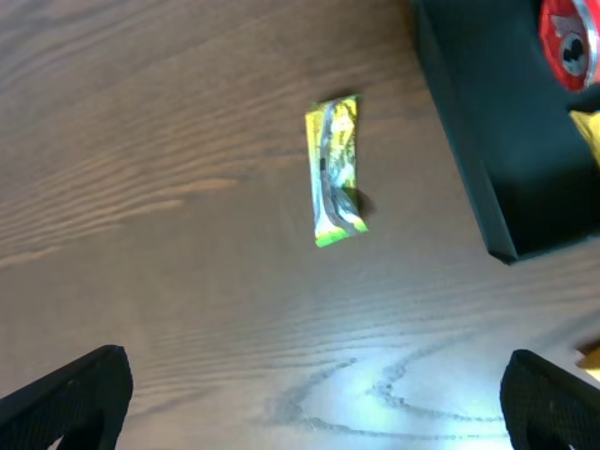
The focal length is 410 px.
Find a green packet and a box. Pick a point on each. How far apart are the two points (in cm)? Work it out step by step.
Green packet: at (330, 119), depth ≈ 32.3 cm
Box: at (548, 205), depth ≈ 30.9 cm
Difference in the image plane ≈ 18.0 cm
Depth difference = 32.3 − 30.9 = 1.4 cm
Total distance = √(difference in the image plane² + depth difference²) = √(18.0² + 1.4²) = 18.1 cm
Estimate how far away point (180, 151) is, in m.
0.396
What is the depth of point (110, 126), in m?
0.418
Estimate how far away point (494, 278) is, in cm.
32.2
